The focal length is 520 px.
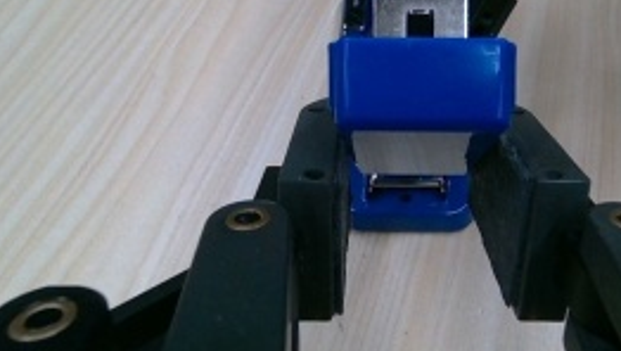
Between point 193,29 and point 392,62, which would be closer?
point 392,62

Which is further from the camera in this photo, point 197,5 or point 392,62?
point 197,5

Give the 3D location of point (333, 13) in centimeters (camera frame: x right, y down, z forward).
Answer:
(1.1, -7.8, 24.4)

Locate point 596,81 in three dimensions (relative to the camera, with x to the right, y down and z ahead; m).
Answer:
(0.121, -0.039, 0.202)

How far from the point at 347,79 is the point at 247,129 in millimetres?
139

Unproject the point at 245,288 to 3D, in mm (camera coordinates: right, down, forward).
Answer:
(-7, 13, 63)

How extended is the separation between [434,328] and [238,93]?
12.6 cm

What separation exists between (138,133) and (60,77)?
0.06 metres

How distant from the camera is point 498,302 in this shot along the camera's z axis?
162 mm

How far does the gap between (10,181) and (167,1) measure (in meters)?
0.11

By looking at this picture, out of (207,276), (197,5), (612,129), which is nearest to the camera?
(207,276)

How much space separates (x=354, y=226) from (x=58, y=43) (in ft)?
0.57

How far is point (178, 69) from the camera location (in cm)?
23.7

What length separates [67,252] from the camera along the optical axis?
196 mm

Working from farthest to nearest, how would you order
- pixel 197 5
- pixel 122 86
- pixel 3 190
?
1. pixel 197 5
2. pixel 122 86
3. pixel 3 190

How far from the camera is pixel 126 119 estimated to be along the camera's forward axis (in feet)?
0.74

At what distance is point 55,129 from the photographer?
0.748 feet

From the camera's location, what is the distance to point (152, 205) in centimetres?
20.1

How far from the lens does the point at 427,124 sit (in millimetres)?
78

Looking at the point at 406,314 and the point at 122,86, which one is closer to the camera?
the point at 406,314

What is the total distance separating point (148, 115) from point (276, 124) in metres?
0.06

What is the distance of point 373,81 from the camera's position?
0.08 meters

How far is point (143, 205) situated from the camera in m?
0.20
